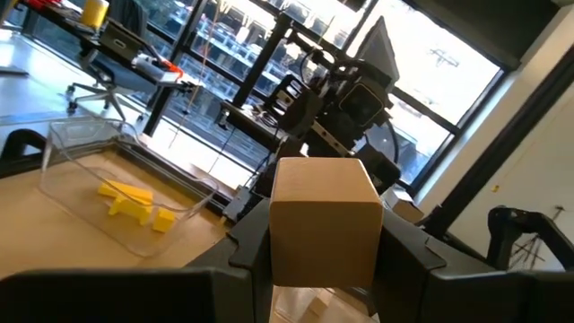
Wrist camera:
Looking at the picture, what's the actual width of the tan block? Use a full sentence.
A gripper closing on the tan block needs an opening of about 3.1 centimeters.
